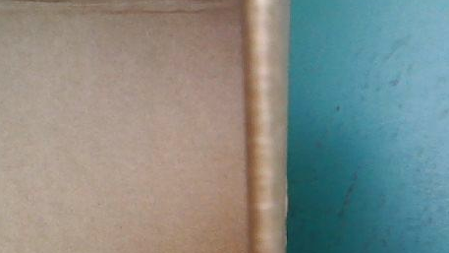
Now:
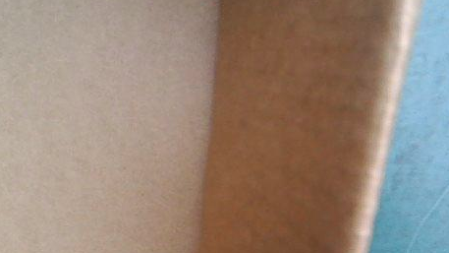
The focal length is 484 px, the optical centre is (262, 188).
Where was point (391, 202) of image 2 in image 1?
out of view
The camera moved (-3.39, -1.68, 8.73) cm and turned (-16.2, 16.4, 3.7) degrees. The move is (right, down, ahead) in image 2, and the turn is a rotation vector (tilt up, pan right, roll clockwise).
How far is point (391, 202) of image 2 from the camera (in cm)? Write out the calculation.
Same point in image 1: out of view, so can't triangulate
Depth by eye ≈ 17.8 cm
